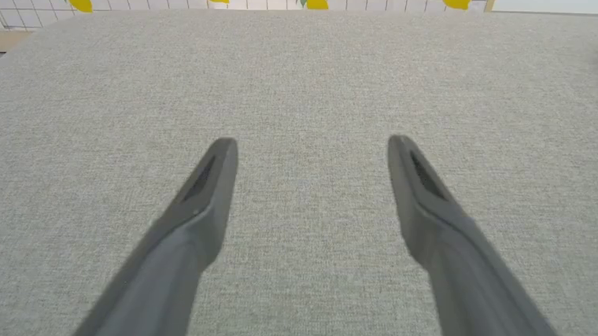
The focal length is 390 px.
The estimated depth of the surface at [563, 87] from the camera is 29.5 centimeters.
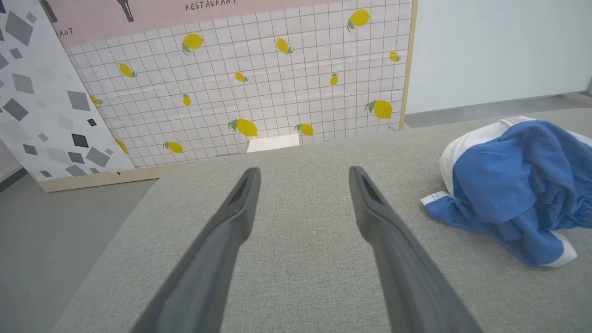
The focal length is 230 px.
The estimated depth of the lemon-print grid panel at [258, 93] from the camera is 86.5 centimeters.
